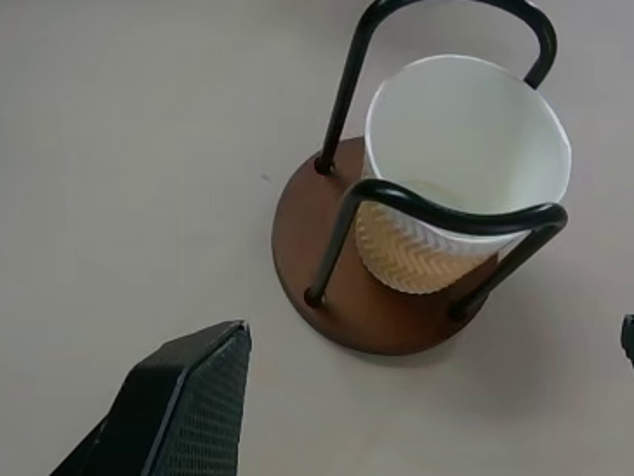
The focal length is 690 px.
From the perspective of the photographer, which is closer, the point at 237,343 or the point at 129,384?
the point at 129,384

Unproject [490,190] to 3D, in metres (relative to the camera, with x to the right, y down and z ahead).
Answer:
(0.074, -0.020, 0.287)

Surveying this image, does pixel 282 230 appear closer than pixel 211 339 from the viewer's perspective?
No

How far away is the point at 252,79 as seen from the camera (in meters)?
0.336

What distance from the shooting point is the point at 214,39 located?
0.341 meters

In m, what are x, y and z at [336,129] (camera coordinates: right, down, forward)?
(0.009, -0.046, 0.292)

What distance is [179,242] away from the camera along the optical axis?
0.995ft

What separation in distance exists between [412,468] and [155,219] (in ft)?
0.506

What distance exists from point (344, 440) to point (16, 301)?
0.146m

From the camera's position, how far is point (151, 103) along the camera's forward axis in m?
0.324

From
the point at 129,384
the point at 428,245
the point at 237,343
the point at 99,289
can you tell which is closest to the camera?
the point at 129,384

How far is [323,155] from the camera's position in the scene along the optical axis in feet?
1.017

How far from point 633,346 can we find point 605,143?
0.928 ft

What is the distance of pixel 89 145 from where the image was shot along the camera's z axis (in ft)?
1.026

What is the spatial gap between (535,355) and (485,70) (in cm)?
13.5

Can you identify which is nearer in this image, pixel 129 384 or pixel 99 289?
pixel 129 384

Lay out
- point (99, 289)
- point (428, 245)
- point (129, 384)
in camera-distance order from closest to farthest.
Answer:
point (129, 384), point (428, 245), point (99, 289)

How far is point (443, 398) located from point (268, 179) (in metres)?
0.127

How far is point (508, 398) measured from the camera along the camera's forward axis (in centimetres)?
30.0

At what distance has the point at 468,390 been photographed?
0.980 ft

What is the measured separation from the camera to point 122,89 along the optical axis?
32.5 cm

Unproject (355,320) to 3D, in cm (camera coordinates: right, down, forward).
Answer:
(1.7, 3.6, 29.7)

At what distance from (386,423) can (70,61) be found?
0.719 ft
